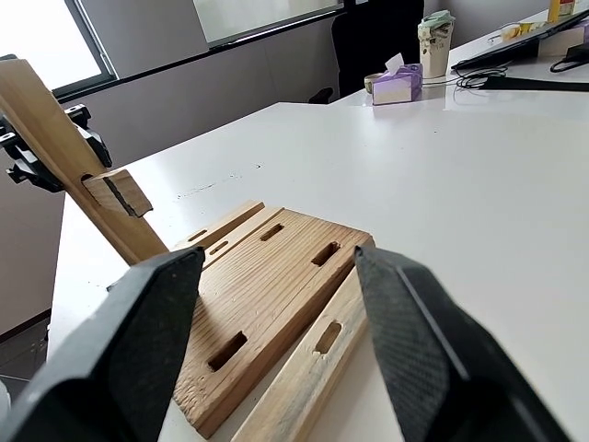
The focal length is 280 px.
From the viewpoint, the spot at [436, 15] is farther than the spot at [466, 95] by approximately 11.4 cm.
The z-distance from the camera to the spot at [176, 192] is 58.1 cm.
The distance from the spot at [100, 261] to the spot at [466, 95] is 78.3 cm.
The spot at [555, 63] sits 60.9 cm from the camera.
